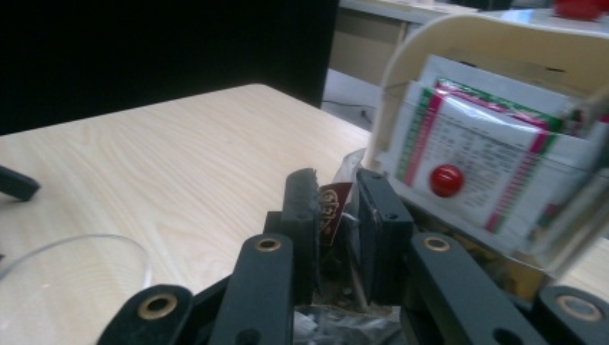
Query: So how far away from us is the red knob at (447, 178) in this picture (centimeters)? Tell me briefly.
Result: The depth of the red knob at (447, 178) is 15.9 centimeters.
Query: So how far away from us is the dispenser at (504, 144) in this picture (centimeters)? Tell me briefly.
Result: The depth of the dispenser at (504, 144) is 14.4 centimeters.
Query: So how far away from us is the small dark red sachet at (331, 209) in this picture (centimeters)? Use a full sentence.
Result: The depth of the small dark red sachet at (331, 209) is 10.2 centimeters.
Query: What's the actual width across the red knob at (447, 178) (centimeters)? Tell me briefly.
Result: The width of the red knob at (447, 178) is 1.6 centimeters.
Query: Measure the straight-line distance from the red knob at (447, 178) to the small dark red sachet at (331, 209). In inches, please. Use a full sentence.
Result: The red knob at (447, 178) and the small dark red sachet at (331, 209) sit about 3.4 inches from each other.
